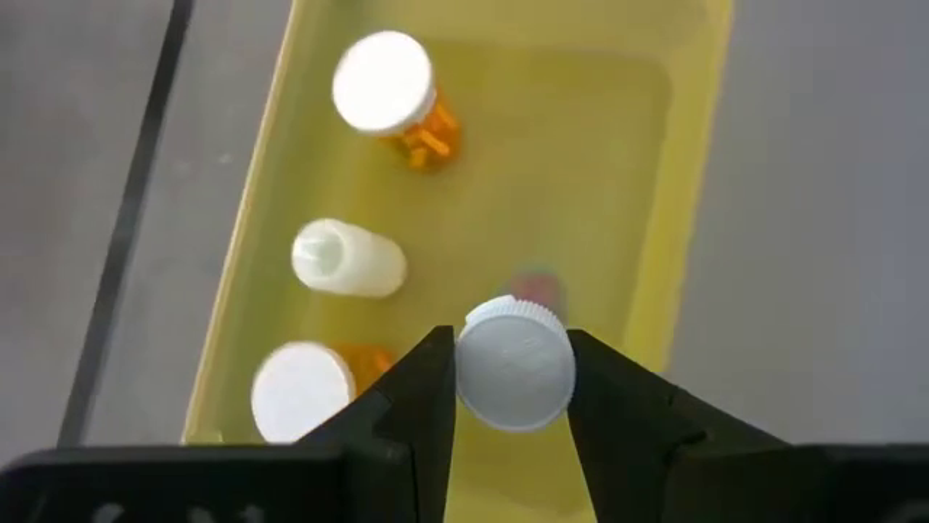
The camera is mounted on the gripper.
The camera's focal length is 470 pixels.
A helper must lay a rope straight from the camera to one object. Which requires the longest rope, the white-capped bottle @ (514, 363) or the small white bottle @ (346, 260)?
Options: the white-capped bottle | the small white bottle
the small white bottle
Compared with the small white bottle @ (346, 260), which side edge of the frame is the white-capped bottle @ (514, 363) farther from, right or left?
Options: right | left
left
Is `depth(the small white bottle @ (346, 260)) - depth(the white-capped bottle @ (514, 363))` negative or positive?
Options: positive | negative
positive
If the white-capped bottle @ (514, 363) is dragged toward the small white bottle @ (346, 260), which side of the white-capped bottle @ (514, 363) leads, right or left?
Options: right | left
left
